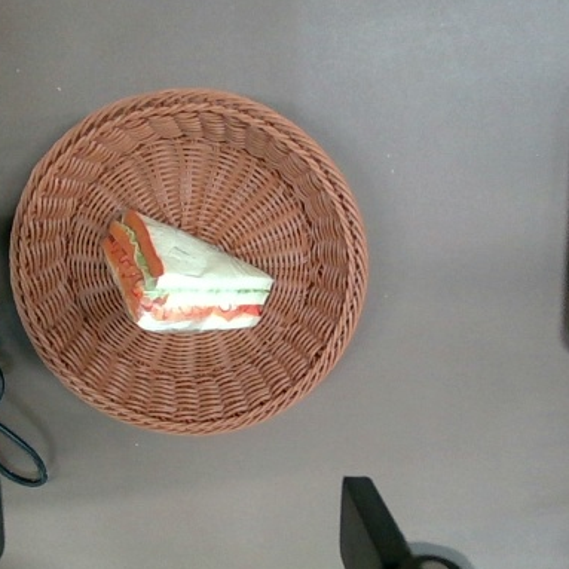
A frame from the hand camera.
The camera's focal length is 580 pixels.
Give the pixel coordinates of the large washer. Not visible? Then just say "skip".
skip
